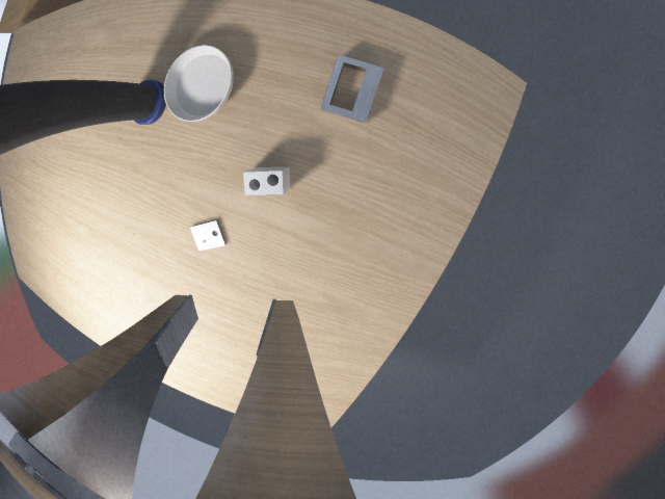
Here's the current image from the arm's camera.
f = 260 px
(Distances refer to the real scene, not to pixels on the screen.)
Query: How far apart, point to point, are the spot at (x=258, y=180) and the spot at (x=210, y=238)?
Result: Approx. 17.5cm.
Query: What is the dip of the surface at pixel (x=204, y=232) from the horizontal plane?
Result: Approx. 0 deg.
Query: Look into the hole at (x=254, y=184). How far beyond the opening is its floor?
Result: Approx. 2.4cm.
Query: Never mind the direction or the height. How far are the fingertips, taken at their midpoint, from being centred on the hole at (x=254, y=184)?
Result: Approx. 9.7cm.
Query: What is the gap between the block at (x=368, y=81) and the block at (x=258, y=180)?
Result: Approx. 10.6cm.
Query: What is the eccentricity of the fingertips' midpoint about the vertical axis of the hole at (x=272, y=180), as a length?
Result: Approx. 6.7cm.
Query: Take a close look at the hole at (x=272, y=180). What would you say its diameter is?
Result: Approx. 1.8cm.
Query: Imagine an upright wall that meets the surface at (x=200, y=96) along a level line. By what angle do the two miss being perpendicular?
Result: Approx. 0 deg.
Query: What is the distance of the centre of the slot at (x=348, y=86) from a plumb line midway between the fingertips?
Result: Approx. 14.9cm.
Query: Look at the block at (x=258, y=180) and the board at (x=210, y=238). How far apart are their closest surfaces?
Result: Approx. 9.8cm.
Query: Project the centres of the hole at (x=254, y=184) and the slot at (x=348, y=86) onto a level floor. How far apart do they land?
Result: Approx. 20.5cm.
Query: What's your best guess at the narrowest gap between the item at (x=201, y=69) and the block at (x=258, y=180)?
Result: Approx. 11.5cm.
